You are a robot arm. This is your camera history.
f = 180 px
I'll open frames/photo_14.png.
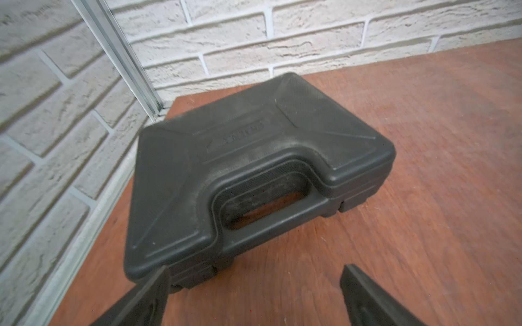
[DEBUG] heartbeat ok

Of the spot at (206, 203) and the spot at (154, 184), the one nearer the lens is the spot at (206, 203).
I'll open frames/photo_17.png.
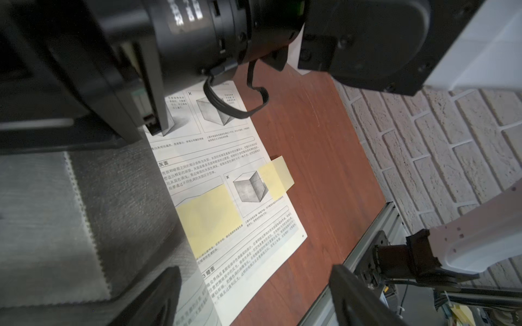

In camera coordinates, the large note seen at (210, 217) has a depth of 202 mm.
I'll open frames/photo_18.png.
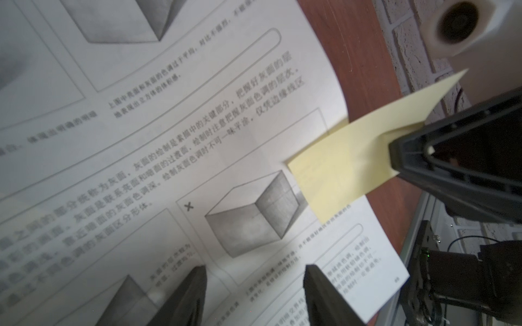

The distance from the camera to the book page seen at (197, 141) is 98 mm.
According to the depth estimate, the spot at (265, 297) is 111 mm from the camera.
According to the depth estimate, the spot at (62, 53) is 76 mm from the camera.
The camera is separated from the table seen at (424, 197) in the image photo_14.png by 189 mm.
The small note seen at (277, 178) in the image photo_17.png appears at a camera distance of 285 mm.
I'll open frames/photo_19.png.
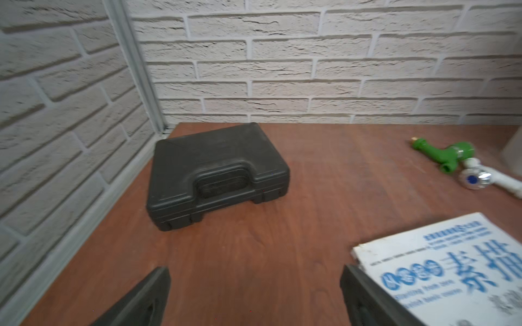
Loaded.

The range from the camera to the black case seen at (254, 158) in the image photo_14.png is 175 mm.
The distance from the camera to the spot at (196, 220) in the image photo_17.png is 191 mm.
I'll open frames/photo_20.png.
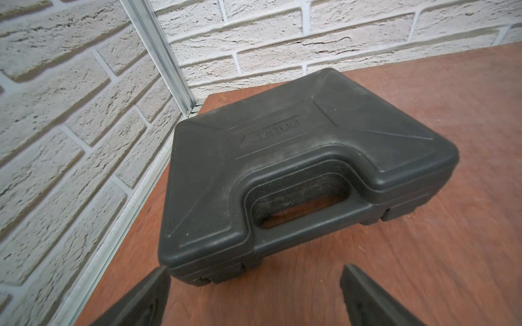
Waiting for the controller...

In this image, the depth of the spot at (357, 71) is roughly 363 mm.
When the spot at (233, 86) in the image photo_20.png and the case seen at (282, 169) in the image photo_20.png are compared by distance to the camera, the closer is the case seen at (282, 169) in the image photo_20.png.
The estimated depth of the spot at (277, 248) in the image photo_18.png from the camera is 115 mm.
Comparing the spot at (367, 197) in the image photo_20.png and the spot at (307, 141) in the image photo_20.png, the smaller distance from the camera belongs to the spot at (367, 197) in the image photo_20.png.
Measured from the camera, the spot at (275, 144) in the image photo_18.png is 105 mm away.
